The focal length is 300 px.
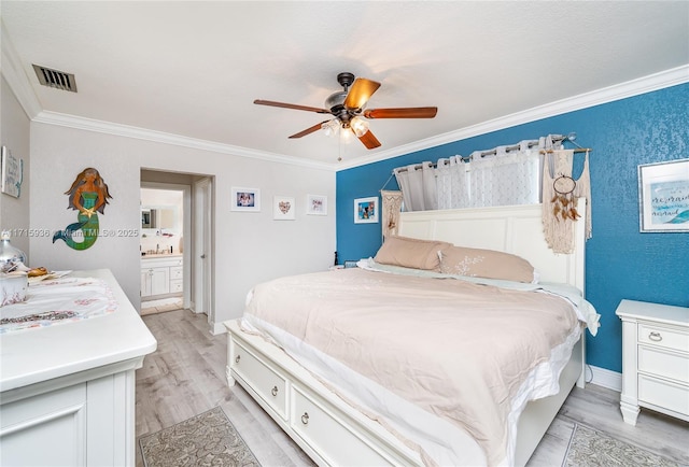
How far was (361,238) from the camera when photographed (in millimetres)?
4613

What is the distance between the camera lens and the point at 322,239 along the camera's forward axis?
4949 mm

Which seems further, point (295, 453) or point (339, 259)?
point (339, 259)

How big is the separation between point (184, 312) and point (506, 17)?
528cm

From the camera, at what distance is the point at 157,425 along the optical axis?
6.68 feet

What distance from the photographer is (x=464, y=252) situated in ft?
9.11

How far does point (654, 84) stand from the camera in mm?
2217

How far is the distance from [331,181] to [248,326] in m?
3.23

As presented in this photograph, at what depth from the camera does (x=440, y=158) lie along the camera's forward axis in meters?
3.53

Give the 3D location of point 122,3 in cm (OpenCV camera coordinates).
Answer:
(-110, -113, 147)

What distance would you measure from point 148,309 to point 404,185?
4522 millimetres

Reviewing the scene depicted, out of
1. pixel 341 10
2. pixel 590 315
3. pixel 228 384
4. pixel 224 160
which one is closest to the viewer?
pixel 341 10

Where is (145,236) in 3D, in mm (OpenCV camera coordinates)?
(-3844, 52, 5770)

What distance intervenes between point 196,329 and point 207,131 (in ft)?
8.31

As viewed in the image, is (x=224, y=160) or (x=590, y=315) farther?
(x=224, y=160)

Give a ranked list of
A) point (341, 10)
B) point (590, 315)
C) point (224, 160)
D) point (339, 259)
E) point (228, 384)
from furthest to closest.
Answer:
point (339, 259), point (224, 160), point (228, 384), point (590, 315), point (341, 10)

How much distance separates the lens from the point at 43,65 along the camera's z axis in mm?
2002

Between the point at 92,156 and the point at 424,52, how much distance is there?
3.32 metres

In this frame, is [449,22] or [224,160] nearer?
[449,22]

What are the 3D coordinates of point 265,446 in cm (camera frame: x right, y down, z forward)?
(-49, 131, 183)

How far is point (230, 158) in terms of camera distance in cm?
396

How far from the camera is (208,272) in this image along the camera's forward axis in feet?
14.1

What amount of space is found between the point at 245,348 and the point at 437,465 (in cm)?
162
